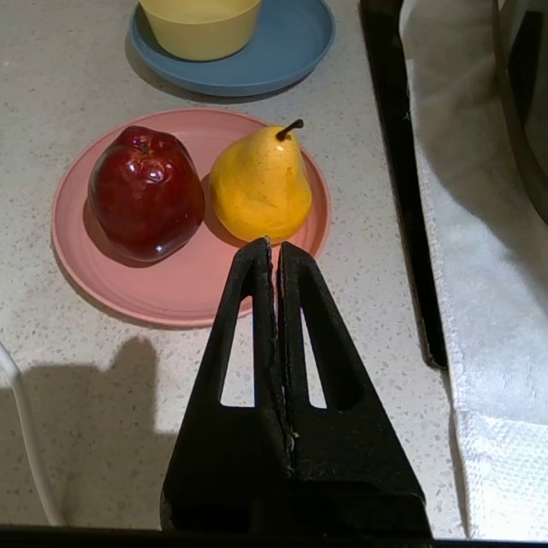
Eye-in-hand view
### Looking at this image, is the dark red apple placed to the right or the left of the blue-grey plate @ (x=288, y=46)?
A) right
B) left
B

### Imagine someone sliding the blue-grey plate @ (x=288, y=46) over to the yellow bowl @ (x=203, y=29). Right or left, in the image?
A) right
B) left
B

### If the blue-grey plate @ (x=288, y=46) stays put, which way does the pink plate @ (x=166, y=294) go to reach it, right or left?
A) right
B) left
A

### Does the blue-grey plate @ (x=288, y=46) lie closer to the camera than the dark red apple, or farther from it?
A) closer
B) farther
B

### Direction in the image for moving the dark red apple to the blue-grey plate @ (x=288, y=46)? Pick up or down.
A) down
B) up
B

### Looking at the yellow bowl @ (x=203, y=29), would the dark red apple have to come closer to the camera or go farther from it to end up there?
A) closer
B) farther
B

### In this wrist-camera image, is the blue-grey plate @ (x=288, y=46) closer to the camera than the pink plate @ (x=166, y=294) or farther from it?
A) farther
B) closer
A

